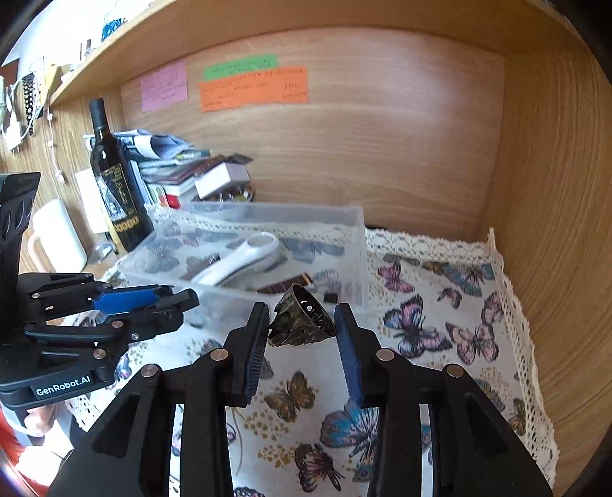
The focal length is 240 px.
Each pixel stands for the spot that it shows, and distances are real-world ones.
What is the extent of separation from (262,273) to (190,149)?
30.5cm

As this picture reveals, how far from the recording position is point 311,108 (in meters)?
0.32

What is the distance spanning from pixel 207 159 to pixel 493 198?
49.6cm

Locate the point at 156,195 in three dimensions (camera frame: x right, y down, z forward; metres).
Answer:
(-0.260, -0.104, 0.360)

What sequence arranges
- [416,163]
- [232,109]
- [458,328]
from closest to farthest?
[458,328] → [416,163] → [232,109]

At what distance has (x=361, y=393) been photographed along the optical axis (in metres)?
0.06

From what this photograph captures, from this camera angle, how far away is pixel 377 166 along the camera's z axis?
1.135ft

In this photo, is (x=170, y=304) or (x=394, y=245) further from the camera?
(x=394, y=245)

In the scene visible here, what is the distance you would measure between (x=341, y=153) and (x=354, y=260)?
17.5cm

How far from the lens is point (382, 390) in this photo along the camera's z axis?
0.213 feet

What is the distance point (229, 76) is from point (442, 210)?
43.2 cm

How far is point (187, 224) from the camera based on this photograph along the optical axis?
0.37 meters

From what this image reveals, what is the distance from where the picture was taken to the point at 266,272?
0.986 feet

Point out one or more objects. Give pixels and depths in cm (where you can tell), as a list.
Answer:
- cloth (440, 329): 21.3 cm
- bin (356, 245)
- white mug (57, 237)

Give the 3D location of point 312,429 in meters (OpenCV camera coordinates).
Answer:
(0.010, 0.140, 0.151)

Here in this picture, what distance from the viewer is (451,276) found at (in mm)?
275

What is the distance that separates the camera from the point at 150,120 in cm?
38.9

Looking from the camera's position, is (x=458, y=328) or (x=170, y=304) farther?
(x=458, y=328)
